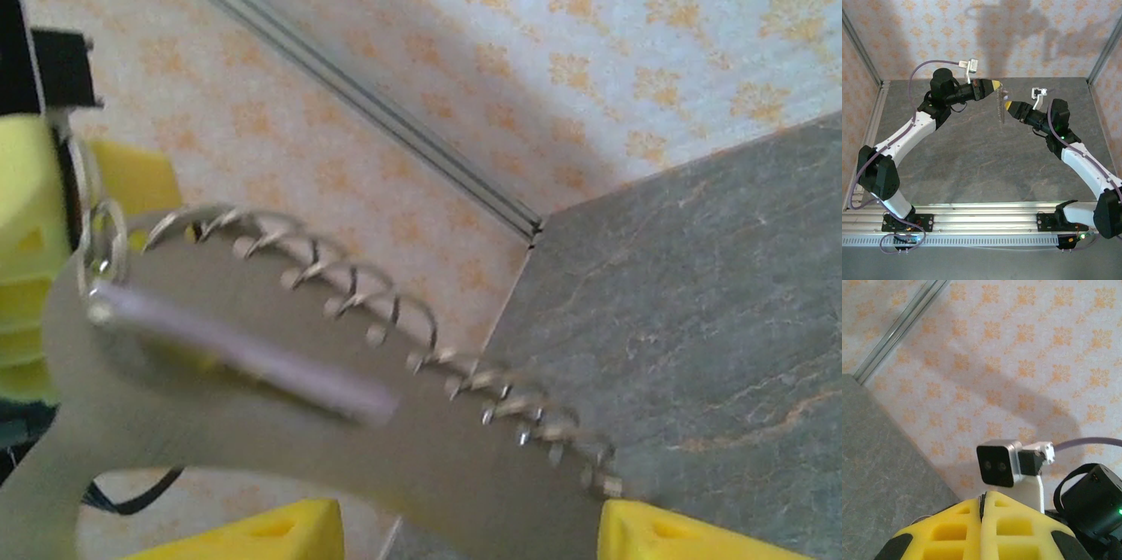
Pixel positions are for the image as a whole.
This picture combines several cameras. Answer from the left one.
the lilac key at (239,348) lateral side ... Left.
